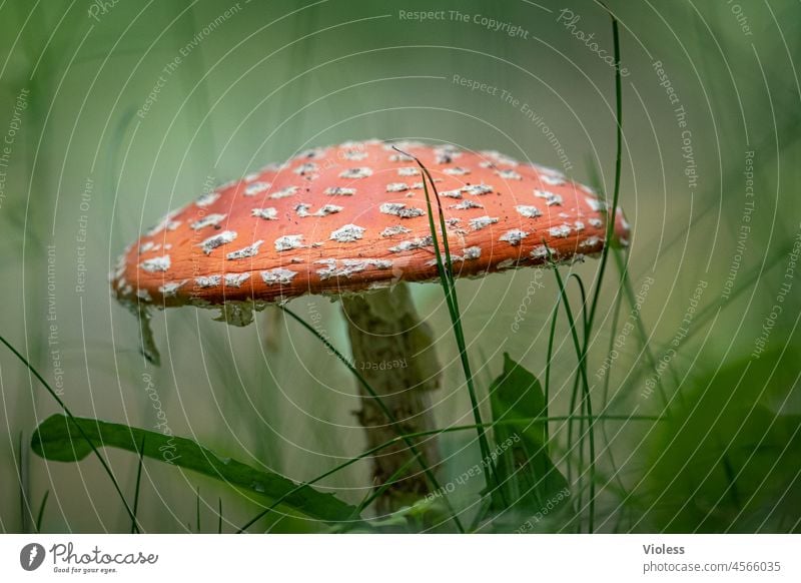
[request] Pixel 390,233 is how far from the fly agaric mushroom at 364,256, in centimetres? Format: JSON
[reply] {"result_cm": 0.9}
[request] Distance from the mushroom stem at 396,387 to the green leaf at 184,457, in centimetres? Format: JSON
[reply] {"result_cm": 6.3}
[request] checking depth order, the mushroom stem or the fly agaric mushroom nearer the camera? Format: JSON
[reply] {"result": "fly agaric mushroom"}
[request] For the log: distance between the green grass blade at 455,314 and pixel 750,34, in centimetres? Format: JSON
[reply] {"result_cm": 11.0}
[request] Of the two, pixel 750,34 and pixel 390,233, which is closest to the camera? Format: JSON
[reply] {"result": "pixel 390,233"}
